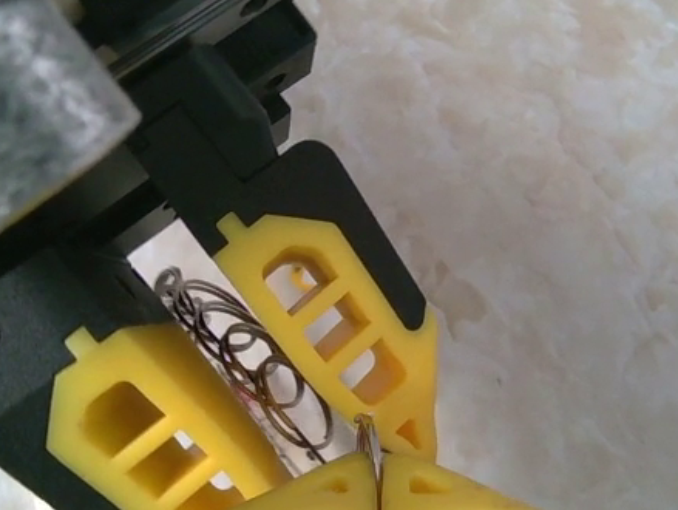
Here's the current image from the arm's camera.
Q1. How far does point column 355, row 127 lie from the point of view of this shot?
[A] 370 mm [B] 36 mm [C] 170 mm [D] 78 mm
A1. [A] 370 mm

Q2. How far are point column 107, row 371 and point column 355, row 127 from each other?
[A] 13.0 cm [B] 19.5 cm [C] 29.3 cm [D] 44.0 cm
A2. [C] 29.3 cm

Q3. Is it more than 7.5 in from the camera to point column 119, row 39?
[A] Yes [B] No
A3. [B] No

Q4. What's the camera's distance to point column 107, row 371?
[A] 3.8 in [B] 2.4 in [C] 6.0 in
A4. [A] 3.8 in

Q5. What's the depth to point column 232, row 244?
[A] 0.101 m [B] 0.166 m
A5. [A] 0.101 m

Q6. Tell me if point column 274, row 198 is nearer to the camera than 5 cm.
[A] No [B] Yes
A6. [A] No

